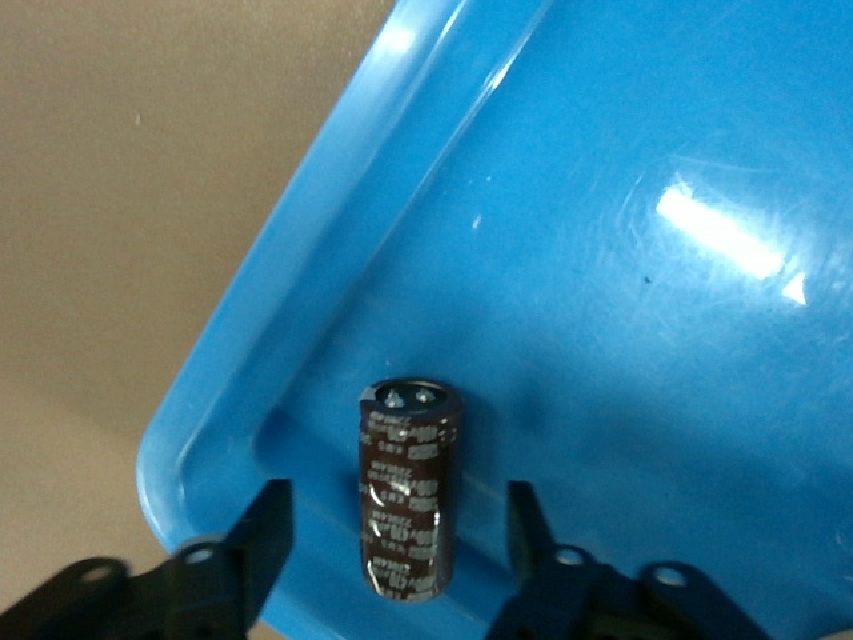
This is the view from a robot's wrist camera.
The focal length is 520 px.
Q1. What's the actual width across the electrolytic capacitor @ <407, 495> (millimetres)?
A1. 27 millimetres

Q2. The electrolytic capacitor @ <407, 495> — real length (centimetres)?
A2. That's around 6.7 centimetres.

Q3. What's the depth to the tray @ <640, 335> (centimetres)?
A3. About 14.9 centimetres from the camera.

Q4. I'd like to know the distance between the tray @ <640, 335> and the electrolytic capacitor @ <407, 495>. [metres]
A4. Just about 0.081 metres.

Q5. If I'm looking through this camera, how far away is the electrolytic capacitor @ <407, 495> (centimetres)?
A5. It's 14.4 centimetres away.

